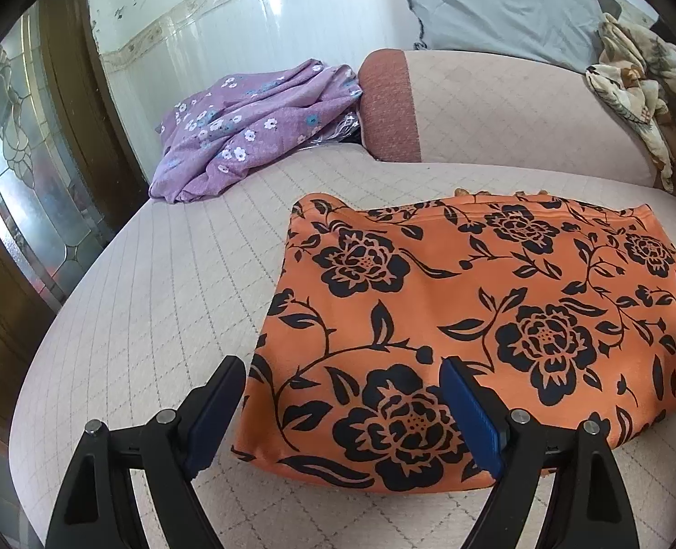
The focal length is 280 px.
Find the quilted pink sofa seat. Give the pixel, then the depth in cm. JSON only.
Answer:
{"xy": [158, 316], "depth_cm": 25.2}

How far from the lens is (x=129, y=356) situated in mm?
217

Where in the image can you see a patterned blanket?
[636, 90]

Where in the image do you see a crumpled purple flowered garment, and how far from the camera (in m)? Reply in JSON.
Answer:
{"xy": [254, 122], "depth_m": 0.432}

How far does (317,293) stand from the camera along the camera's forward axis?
0.193 meters

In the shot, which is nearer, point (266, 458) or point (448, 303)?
point (266, 458)

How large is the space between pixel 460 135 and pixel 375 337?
1.379 feet

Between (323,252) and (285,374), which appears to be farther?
(323,252)

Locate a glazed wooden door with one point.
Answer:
[31, 189]

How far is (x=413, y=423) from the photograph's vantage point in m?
0.130

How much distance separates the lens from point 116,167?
2.309 ft

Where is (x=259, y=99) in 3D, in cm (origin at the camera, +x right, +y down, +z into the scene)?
(-16.7, -37.5, 49.6)

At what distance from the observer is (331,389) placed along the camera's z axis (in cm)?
14.8

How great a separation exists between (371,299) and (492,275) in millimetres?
96

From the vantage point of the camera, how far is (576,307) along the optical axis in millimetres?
148

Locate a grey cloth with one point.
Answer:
(499,12)

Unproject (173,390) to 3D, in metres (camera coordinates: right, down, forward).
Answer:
(-0.134, 0.093, 0.184)

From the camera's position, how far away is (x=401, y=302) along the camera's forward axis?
176 mm

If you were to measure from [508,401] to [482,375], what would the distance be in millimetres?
22

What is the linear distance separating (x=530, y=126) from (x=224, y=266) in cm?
54.1

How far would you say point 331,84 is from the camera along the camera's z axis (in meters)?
0.450

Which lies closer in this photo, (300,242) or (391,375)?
(391,375)
